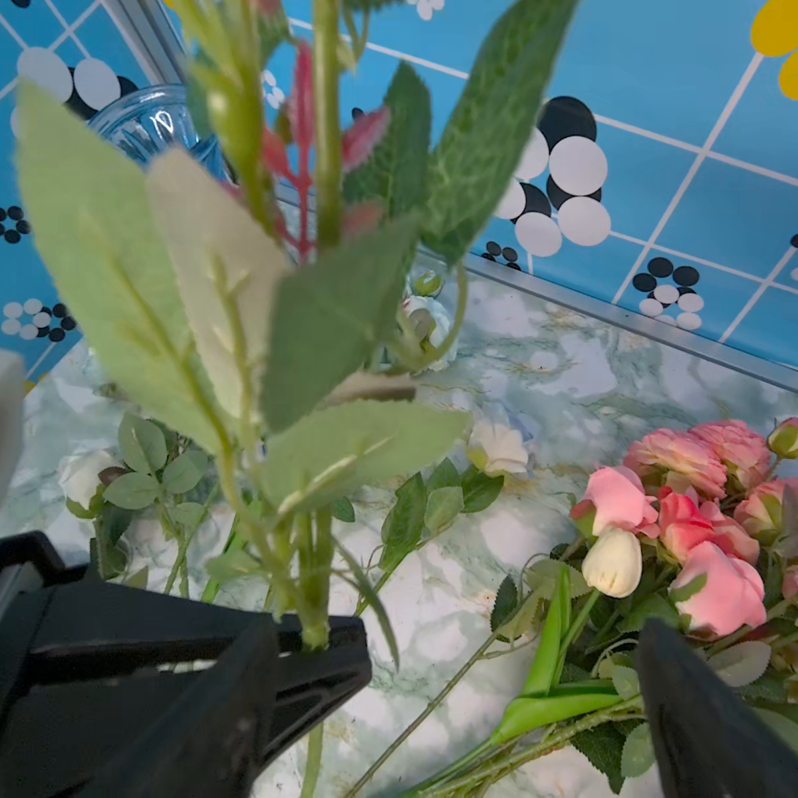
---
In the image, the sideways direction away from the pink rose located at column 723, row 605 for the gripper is left.
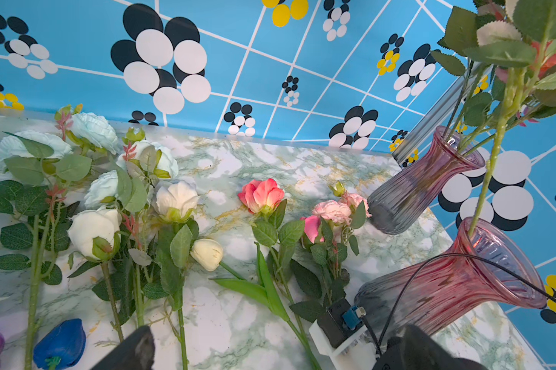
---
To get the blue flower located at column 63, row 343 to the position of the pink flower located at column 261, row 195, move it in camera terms 18 centimetres to the right, 13 centimetres up and 18 centimetres forward.
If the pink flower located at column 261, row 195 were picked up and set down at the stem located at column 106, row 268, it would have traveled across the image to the left.
